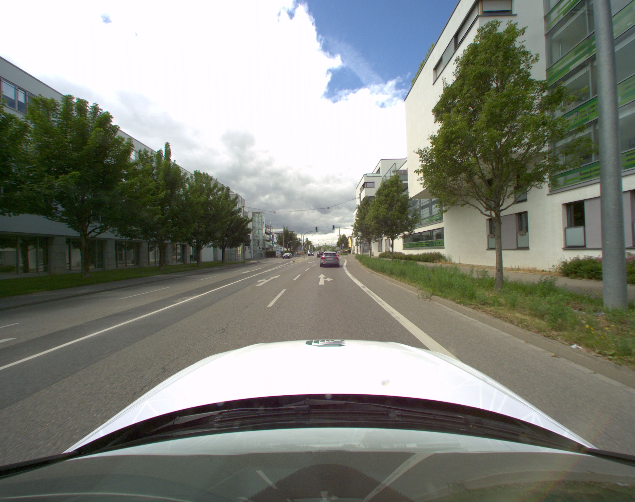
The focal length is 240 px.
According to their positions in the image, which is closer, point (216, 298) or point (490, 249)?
point (216, 298)

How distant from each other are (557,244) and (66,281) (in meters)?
28.3

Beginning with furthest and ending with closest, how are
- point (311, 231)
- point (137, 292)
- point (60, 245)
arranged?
point (311, 231), point (60, 245), point (137, 292)

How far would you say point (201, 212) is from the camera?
24.5 meters

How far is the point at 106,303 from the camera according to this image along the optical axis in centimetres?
834

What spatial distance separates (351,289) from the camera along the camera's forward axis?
9416 millimetres

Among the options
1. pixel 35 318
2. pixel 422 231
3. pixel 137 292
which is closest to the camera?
pixel 35 318

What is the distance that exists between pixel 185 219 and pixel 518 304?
84.5ft

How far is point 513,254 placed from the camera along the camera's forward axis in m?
15.3

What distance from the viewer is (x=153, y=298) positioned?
8747mm

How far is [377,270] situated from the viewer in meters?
16.1

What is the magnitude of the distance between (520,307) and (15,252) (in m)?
33.8

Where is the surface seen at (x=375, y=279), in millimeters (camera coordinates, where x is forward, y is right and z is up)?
(12423, 2827, -1559)

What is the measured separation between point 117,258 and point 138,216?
44.1ft

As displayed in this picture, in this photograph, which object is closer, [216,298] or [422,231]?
[216,298]

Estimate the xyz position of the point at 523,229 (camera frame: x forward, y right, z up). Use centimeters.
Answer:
(1491, 1263, 122)

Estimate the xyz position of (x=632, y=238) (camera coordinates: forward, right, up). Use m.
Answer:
(9.49, 12.42, 0.43)

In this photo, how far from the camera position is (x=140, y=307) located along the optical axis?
285 inches

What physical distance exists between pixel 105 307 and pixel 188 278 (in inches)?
384

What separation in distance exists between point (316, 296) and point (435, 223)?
21.8 metres

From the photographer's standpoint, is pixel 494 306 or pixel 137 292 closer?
pixel 494 306

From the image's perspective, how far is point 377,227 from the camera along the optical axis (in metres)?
17.3

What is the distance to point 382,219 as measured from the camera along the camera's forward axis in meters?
16.7
